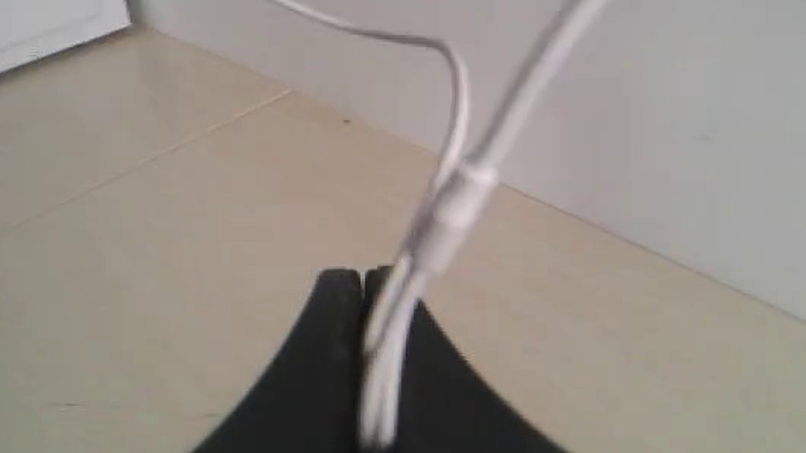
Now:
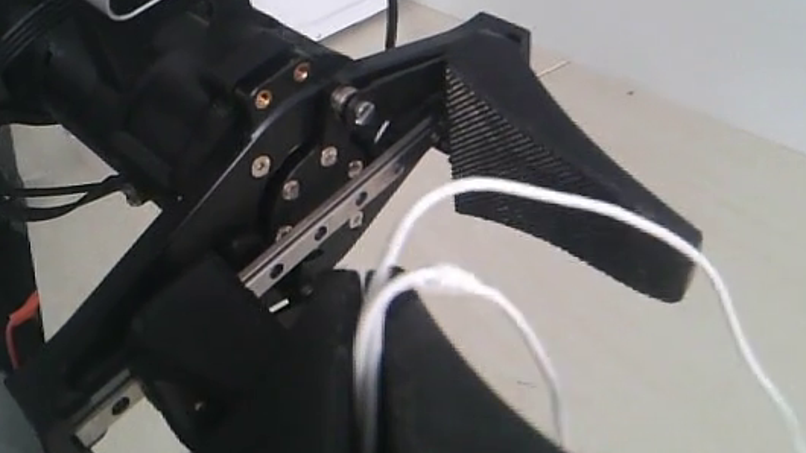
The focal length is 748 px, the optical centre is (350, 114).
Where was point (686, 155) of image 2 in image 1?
[392, 182]
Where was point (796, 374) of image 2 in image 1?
hidden
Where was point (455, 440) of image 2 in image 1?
on the gripper
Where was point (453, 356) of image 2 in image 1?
on the gripper
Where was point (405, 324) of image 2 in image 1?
on the gripper
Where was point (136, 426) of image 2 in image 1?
out of view
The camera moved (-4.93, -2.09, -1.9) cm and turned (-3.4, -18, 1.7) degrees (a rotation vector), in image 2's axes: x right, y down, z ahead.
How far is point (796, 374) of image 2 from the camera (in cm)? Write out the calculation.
Match in image 1: hidden, so can't triangulate
Estimated depth: about 52.5 cm
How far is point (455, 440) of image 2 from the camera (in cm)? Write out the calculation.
Match in image 1: it moves with the camera, so can't triangulate
Estimated depth: about 7.1 cm
